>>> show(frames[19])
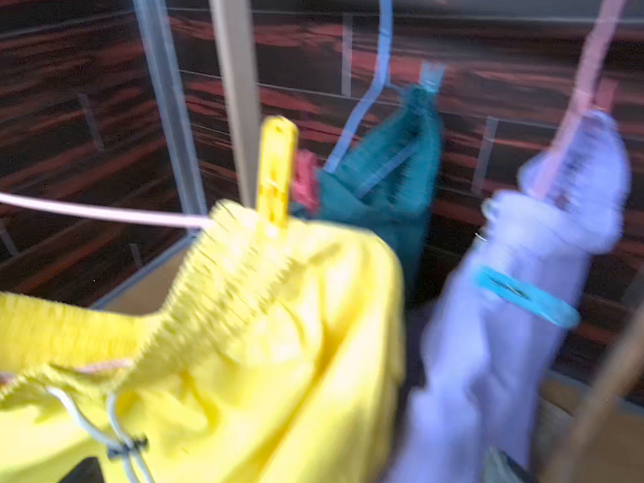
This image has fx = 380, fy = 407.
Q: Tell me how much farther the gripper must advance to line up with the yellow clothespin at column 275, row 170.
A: 125 mm.
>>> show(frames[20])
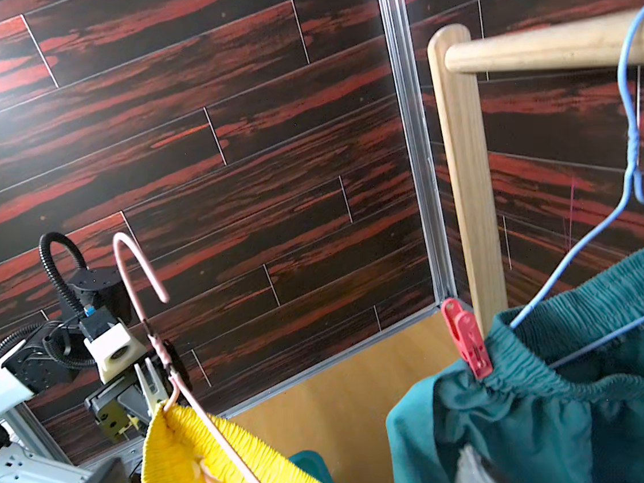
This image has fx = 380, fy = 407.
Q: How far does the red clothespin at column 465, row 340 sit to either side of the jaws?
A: 120 mm to the right.
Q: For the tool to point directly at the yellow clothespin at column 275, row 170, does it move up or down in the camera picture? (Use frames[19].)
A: Up.
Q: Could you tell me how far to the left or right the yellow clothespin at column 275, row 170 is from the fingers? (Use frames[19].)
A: 5 mm to the left.
